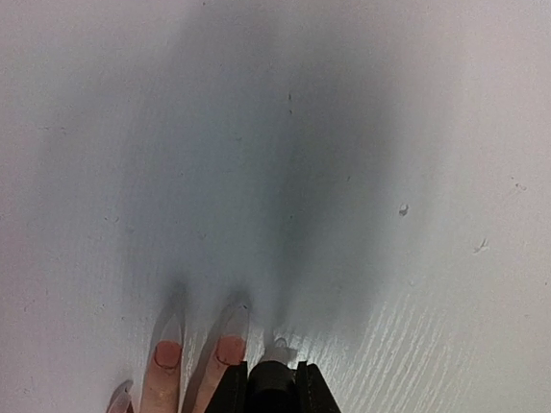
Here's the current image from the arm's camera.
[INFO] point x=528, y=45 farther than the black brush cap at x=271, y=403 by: 5 centimeters
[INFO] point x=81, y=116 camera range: 12 centimeters
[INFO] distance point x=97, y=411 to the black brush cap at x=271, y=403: 12 centimeters
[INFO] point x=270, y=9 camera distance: 12 centimeters
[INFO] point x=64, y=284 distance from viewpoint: 12 centimeters
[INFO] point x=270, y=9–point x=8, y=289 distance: 18 centimeters
